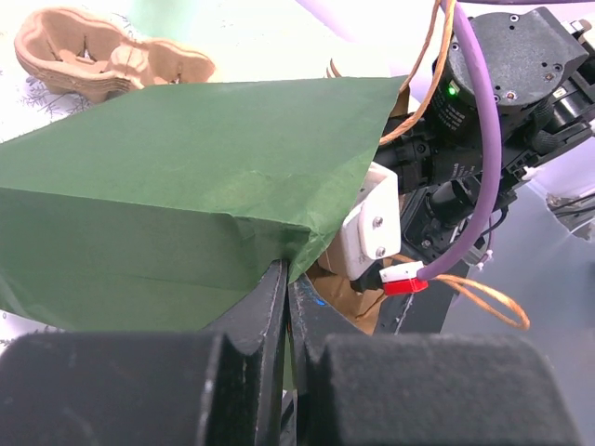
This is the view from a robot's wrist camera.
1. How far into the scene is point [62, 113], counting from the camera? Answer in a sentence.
Measured from the camera, point [62, 113] is 41.2 cm away.
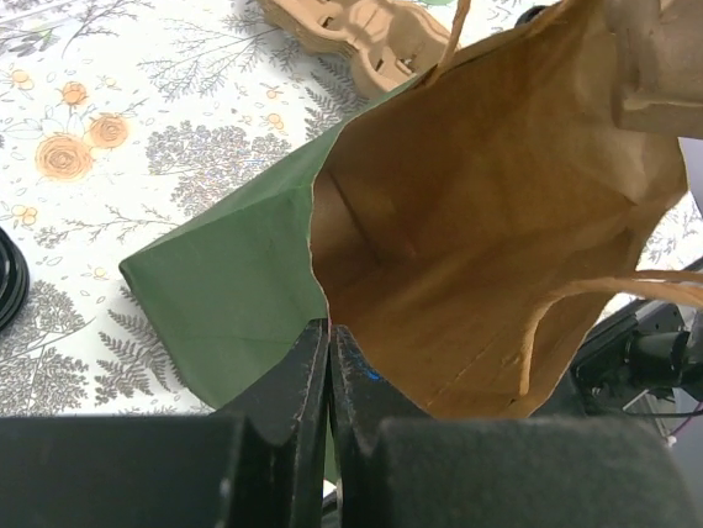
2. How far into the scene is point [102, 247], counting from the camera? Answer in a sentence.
Measured from the camera, point [102, 247] is 36.6 cm away.
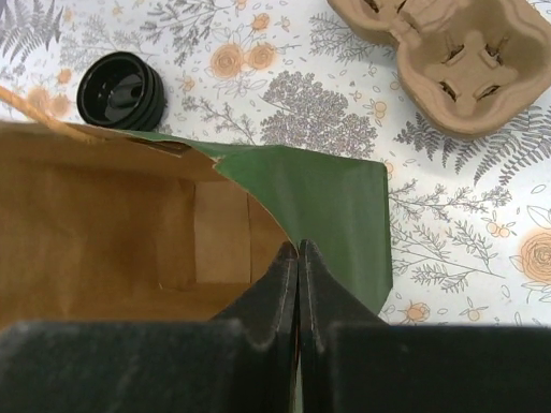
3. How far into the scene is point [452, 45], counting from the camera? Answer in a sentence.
Measured from the camera, point [452, 45] is 34.3 cm away.
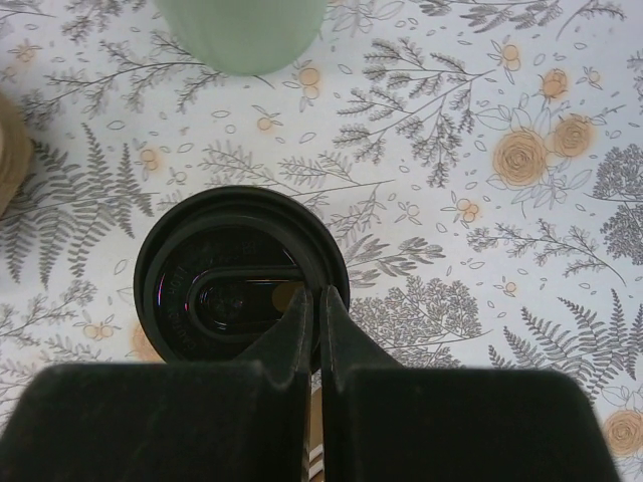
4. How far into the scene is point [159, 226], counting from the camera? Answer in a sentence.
Measured from the camera, point [159, 226] is 15.0 cm away.
